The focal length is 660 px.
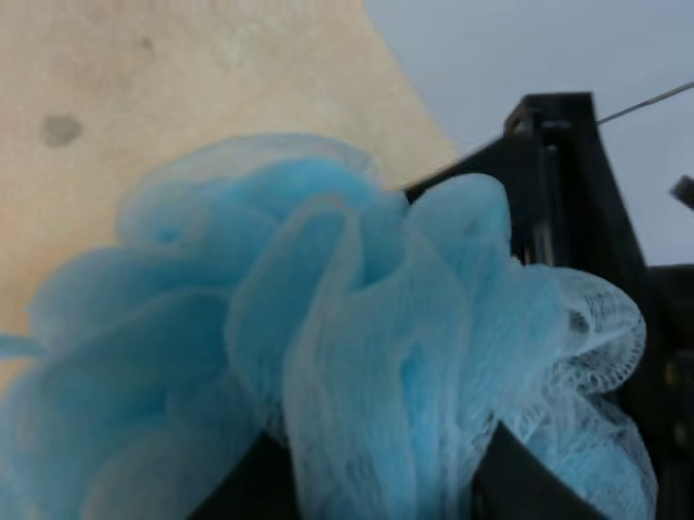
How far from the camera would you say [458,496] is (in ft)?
0.299

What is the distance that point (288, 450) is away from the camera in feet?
0.309

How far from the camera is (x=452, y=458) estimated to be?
9.1 cm

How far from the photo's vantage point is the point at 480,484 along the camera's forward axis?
0.283 ft

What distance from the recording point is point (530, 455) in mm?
93

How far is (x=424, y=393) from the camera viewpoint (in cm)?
9.1
